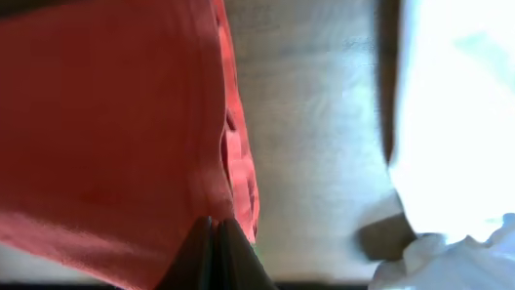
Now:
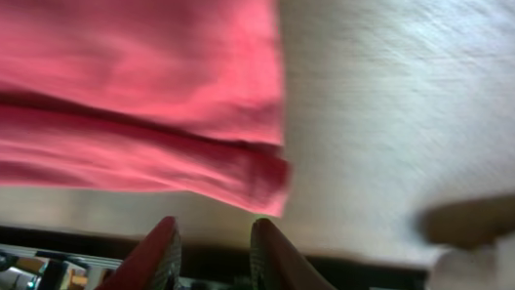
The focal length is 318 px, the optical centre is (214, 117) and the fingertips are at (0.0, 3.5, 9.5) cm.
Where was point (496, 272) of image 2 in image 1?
[405, 272]
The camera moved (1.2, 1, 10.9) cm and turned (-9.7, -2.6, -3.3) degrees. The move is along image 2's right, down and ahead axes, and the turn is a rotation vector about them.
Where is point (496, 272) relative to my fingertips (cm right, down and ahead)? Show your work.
Same point in image 1: (405, 272)
Lens distortion: small
Corrected for the turn = (405, 272) rotated by (9.7, 2.6, 3.3) degrees = (404, 223)
Disparity in x = 404 − 496 = -92 px
Pixels from centre = 404 − 214 = 190 px
Depth = (focal length × move right − pixels from centre × move ahead) ÷ disparity = (318 × 1.2 − 190 × 10.9) ÷ (-92) = (381.6 − 2071) ÷ (-92) = -1689.4 ÷ (-92) = 18.4 cm
Right of the camera ≈ 16.5 cm
Down from the camera ≈ 9.1 cm
From the fingertips = (right, down, depth) − fingertips = (16.5, 9.1, 18.4) − (0.0, 3.5, 9.5) = (16.5, 5.6, 8.9) cm
Between the fingers? no
